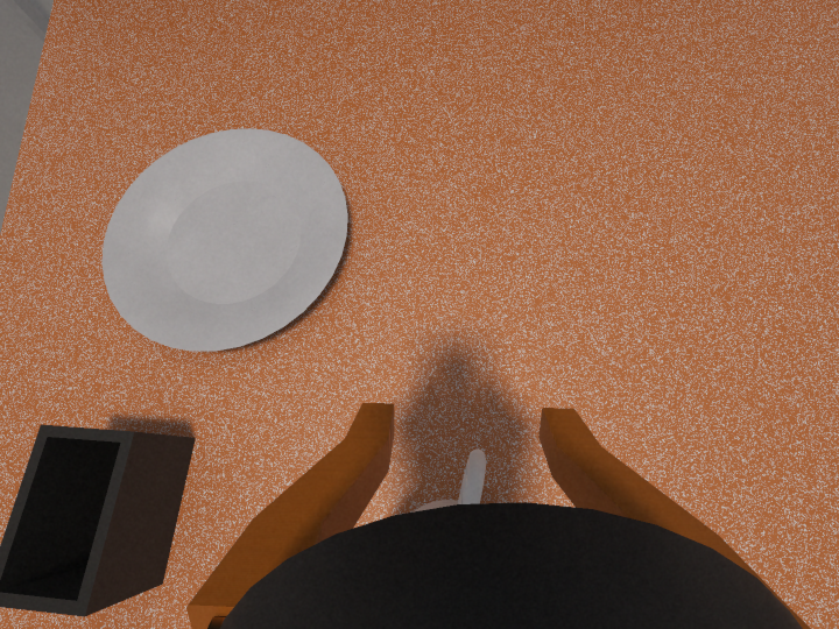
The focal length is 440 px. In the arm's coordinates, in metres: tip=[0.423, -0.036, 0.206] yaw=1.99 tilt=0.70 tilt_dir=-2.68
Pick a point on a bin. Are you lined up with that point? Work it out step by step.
Bin: pixel (72, 513)
Going straight down, the gripper lands at: (456, 447)
Offset right in the picture ≈ -0.270 m
Offset up in the picture ≈ -0.053 m
Picture right, in the arm's axes = (cos(yaw), sin(yaw)) = (cos(1.99), sin(1.99)) = (-0.407, 0.913)
Picture up, in the arm's axes = (-sin(yaw), cos(yaw)) = (-0.913, -0.407)
Move = offset right * picture right + offset up * picture up = -0.270 * (-0.407, 0.913) + (-0.053) * (-0.913, -0.407) = (0.158, -0.225) m
Target = tip + move = (0.423, -0.036) + (0.158, -0.225) = (0.581, -0.261) m
Length of the move = sqrt(0.158^2 + (-0.225)^2) = 0.275 m
Lined up (within 0.02 m)? 0.275 >= 0.02, so no
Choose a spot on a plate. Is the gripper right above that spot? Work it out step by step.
Plate: pixel (225, 240)
Going straight down, the gripper lands at: (456, 447)
Offset right in the picture ≈ -0.213 m
Offset up in the picture ≈ 0.177 m
Picture right, in the arm's axes = (cos(yaw), sin(yaw)) = (cos(1.99), sin(1.99)) = (-0.407, 0.913)
Picture up, in the arm's axes = (-sin(yaw), cos(yaw)) = (-0.913, -0.407)
Move = offset right * picture right + offset up * picture up = -0.213 * (-0.407, 0.913) + 0.177 * (-0.913, -0.407) = (-0.075, -0.267) m
Target = tip + move = (0.423, -0.036) + (-0.075, -0.267) = (0.348, -0.303) m
Length of the move = sqrt((-0.075)^2 + (-0.267)^2) = 0.277 m
Lined up (within 0.02 m)? 0.277 >= 0.02, so no
